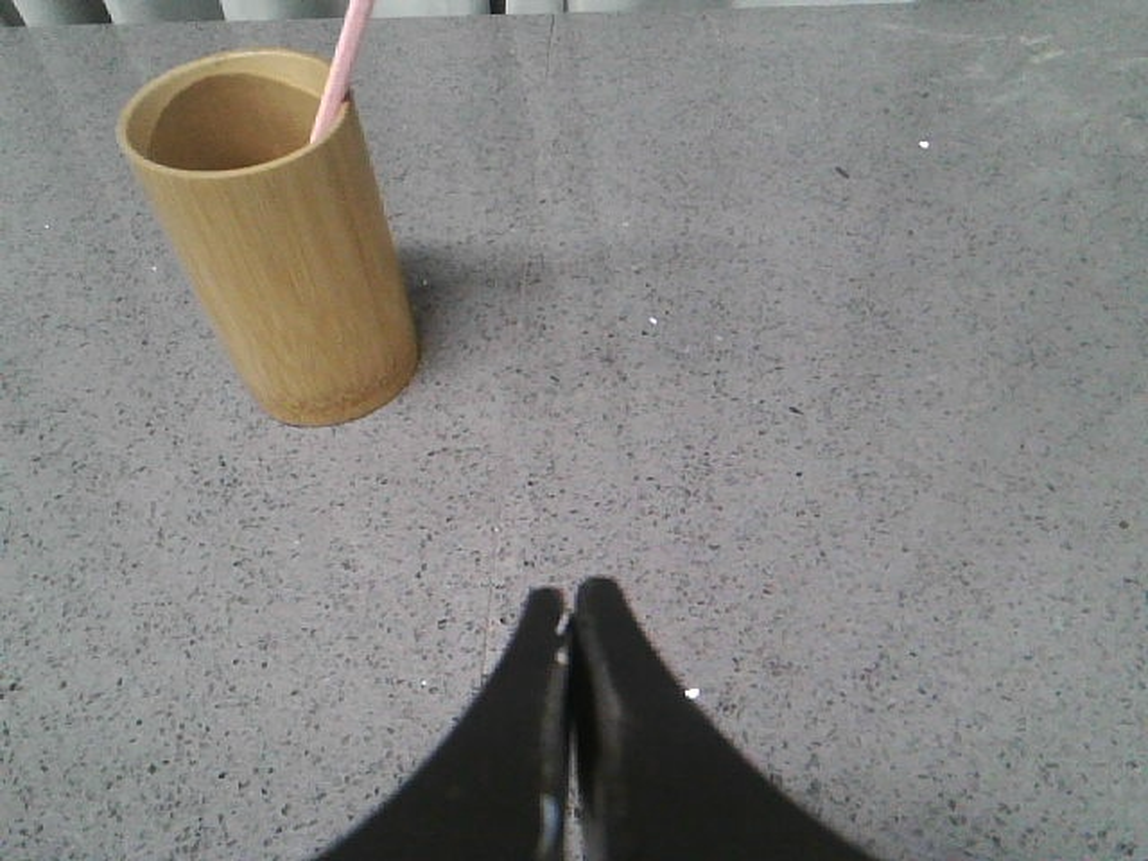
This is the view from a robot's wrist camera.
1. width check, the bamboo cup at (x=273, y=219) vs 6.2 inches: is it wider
no
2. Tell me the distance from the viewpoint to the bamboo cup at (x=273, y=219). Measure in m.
Its depth is about 0.294 metres.
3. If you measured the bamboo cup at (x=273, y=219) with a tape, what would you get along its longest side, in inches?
Probably 5.8 inches.
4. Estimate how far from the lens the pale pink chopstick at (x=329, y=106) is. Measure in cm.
The camera is 30.0 centimetres from the pale pink chopstick at (x=329, y=106).
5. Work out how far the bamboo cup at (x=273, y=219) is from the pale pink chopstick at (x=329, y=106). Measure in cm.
Approximately 4.3 centimetres.
